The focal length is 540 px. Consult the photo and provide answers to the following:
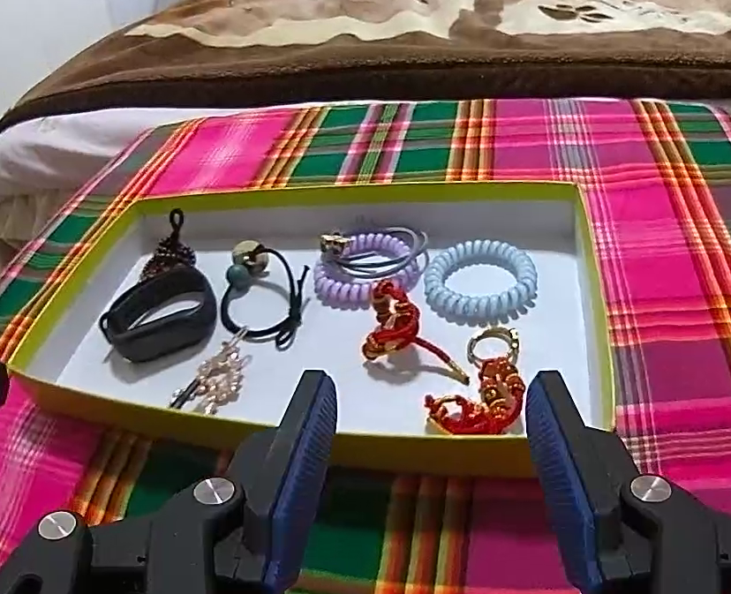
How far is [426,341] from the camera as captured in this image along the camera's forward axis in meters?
0.233

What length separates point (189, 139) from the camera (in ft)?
1.535

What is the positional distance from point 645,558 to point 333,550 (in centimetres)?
14.2

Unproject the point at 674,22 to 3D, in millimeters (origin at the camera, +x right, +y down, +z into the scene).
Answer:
(496, -442, 696)

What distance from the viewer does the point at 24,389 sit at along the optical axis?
243mm

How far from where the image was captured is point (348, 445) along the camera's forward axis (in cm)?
18.9

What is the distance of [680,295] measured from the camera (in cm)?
23.5

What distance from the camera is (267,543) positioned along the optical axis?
7.3 cm

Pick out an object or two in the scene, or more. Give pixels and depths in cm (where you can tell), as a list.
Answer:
- light-blue coil band (480,281)
- black wristband (160,316)
- black hair tie (264,298)
- purple coil band (365,267)
- red-gold charm (485,404): 21.2 cm
- gold brooch (220,373): 25.2 cm

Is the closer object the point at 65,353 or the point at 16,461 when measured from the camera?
the point at 16,461

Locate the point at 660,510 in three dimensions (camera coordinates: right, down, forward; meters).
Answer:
(0.043, 0.033, 0.068)

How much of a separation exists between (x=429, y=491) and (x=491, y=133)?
27.4 cm

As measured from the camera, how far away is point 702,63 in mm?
442

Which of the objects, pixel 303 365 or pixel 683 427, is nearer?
pixel 683 427

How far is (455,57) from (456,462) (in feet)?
1.561

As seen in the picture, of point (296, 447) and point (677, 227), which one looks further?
point (677, 227)

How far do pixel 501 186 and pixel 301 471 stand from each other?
8.69 inches

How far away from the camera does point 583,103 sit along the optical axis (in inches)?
15.18
